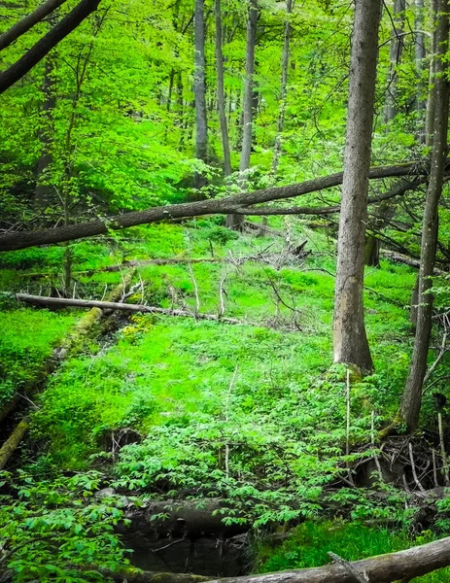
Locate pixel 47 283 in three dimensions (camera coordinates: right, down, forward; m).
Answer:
(-4.01, -0.19, 12.04)

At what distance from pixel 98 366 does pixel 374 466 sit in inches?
186

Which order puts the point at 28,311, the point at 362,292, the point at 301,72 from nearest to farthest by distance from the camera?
the point at 362,292 < the point at 28,311 < the point at 301,72

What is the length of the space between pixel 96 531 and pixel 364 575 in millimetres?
2110

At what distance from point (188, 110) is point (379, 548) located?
21590 millimetres

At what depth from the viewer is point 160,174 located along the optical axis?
13953 mm

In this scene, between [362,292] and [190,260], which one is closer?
[362,292]

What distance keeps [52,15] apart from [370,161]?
6.89 metres

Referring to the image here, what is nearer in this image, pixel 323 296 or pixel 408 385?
pixel 408 385

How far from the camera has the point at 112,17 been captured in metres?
11.1

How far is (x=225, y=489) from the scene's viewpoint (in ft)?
19.1

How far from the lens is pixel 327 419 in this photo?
6.79 metres

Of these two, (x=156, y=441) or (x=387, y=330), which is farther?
(x=387, y=330)

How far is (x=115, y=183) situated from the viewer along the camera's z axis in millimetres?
12281

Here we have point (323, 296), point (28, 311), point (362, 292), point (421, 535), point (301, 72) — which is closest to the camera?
point (421, 535)

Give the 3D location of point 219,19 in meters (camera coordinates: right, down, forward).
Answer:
(-0.19, -9.07, 17.81)

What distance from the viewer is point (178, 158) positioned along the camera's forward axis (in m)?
13.8

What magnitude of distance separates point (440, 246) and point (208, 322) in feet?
15.5

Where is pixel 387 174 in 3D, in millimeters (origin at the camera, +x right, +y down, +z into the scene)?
(2639, -1904, 8672)

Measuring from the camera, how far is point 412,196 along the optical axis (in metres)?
10.6

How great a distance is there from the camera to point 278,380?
26.7 ft

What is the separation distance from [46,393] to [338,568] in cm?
599

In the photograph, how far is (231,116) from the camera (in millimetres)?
26234
